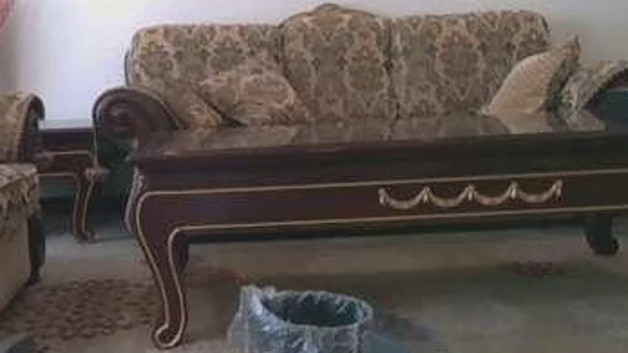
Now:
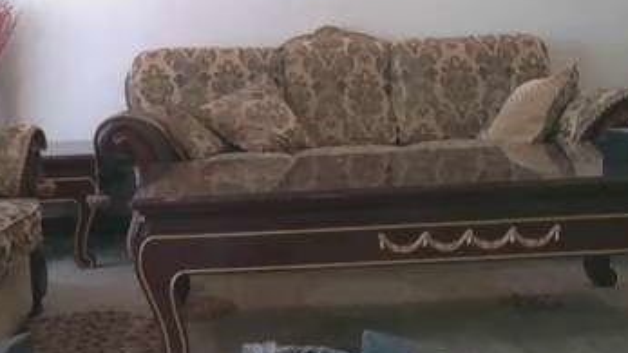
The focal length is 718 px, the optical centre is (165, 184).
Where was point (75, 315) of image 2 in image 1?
[73, 284]
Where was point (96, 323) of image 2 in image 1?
[94, 290]
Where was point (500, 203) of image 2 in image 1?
[501, 160]
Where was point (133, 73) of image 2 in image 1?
[131, 49]
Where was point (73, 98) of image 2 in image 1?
[72, 76]
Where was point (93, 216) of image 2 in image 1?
[91, 189]
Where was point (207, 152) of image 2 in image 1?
[206, 125]
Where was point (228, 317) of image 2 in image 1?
[228, 284]
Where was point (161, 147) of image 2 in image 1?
[161, 119]
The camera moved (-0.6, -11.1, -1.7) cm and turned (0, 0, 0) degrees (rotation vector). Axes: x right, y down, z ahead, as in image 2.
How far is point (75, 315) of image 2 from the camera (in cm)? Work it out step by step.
In image 1: (73, 284)
Lens distortion: small
Without the rotation = (73, 284) rotated by (0, 0, 0) degrees = (73, 284)
Shift in y = 284 − 315 = -31 px
Pixels from centre = 284 − 184 = 100 px
Depth = (focal length × move down − pixels from centre × move ahead) ÷ shift = (718 × (-11.1) − 100 × (-1.7)) ÷ (-31) = (-7969.8 − (-170)) ÷ (-31) = -7799.8 ÷ (-31) = 251.6 cm
